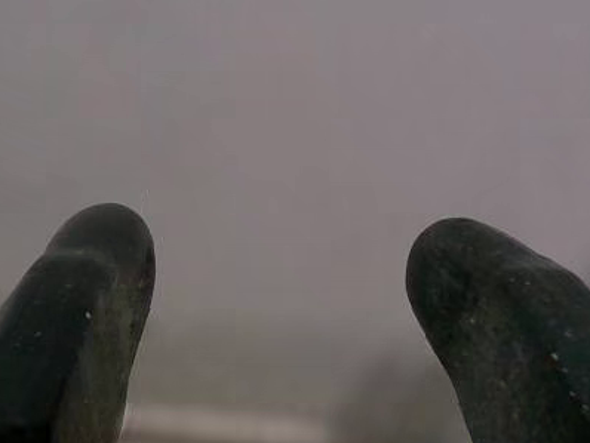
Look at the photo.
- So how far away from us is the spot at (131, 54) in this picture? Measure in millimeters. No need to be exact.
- About 305mm
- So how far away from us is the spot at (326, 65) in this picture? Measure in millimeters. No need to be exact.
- About 303mm
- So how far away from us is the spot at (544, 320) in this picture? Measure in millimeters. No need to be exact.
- About 70mm
